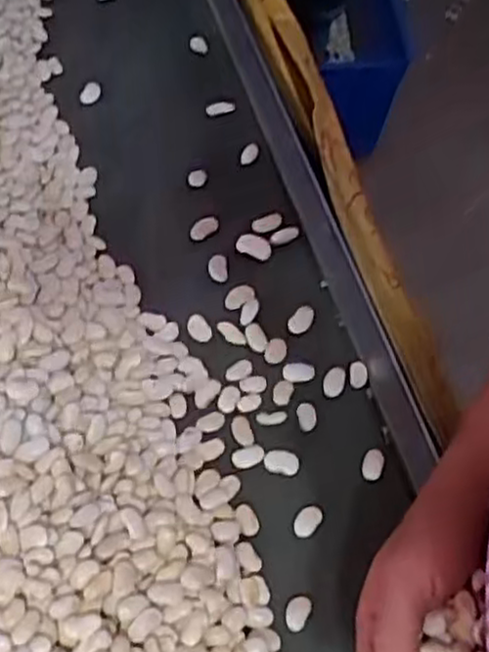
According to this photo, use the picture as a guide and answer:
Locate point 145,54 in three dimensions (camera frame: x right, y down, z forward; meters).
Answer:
(-0.082, -0.211, 0.634)

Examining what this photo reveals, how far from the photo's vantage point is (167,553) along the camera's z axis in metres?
0.42

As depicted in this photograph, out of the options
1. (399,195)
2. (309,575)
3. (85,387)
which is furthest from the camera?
(399,195)

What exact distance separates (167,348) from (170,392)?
0.112 feet

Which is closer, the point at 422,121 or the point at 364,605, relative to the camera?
the point at 364,605

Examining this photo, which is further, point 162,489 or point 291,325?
point 291,325

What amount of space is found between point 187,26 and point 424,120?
1.10 metres

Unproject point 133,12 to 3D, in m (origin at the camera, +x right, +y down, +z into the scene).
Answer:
(-0.091, -0.241, 0.633)

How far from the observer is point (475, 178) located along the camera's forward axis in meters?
1.65

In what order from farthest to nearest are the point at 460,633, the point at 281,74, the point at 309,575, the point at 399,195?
the point at 399,195, the point at 281,74, the point at 309,575, the point at 460,633

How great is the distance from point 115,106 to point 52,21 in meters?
0.10

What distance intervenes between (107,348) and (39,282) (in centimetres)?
7.2

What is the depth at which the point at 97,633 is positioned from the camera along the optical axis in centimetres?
37.2

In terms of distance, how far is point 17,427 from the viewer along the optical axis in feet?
1.42

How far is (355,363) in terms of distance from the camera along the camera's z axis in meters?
0.50

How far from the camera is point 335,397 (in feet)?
1.60

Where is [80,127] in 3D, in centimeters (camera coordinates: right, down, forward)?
(-13.0, -15.2, 60.6)

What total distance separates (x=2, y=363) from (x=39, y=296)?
0.201 ft

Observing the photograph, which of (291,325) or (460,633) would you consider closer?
(460,633)

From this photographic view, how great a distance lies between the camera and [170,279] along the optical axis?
53.7 centimetres

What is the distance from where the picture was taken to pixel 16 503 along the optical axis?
0.41 meters

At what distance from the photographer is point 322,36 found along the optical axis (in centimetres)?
89.6

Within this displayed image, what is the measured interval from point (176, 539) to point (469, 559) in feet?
0.54
